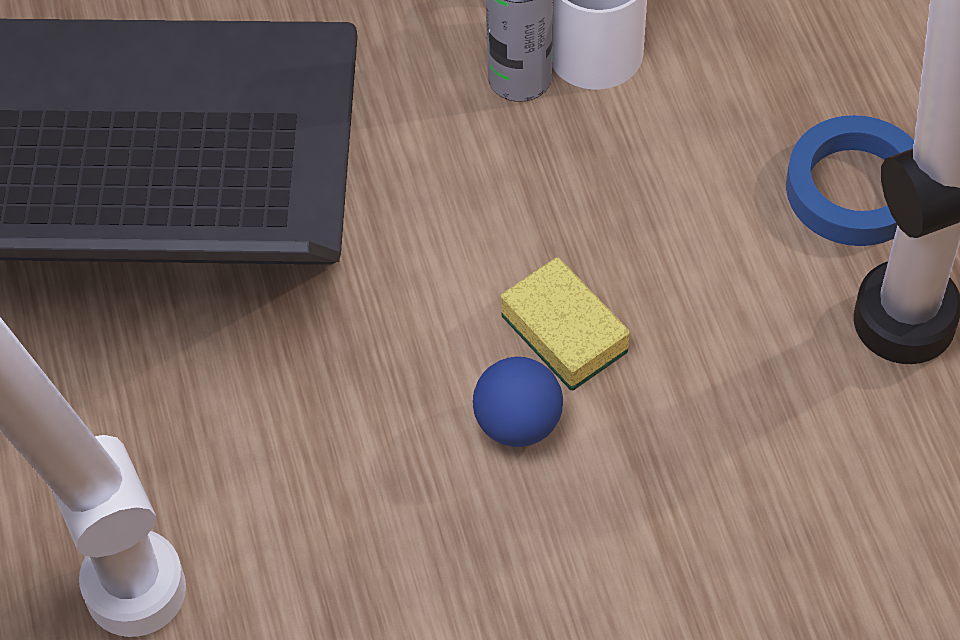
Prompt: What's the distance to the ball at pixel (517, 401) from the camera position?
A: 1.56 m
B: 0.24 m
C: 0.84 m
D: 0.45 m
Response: A: 1.56 m

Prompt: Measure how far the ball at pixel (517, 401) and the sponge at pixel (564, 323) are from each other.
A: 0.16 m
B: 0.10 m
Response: B: 0.10 m

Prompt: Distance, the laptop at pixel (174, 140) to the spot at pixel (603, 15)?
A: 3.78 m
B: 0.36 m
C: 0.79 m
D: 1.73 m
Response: B: 0.36 m

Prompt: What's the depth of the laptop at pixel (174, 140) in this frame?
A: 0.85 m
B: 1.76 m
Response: B: 1.76 m

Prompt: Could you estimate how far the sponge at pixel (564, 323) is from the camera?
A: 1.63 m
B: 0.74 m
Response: A: 1.63 m

